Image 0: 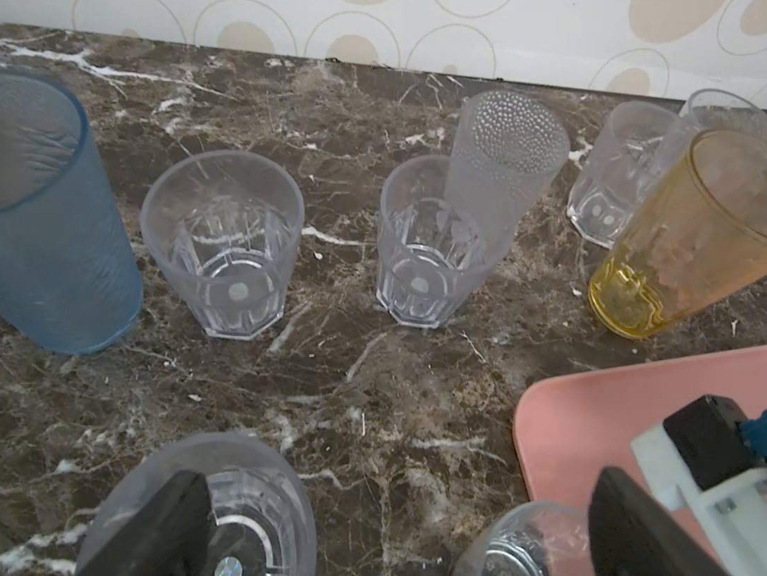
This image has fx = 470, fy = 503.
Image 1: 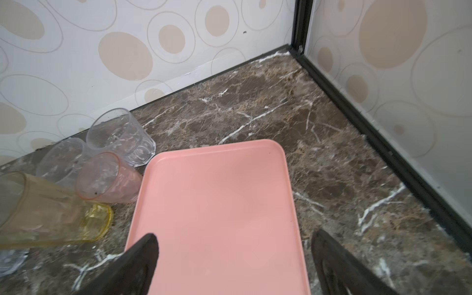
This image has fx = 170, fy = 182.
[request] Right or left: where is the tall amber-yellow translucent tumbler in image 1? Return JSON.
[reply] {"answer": "left"}
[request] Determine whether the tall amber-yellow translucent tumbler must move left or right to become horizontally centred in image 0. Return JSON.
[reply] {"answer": "left"}
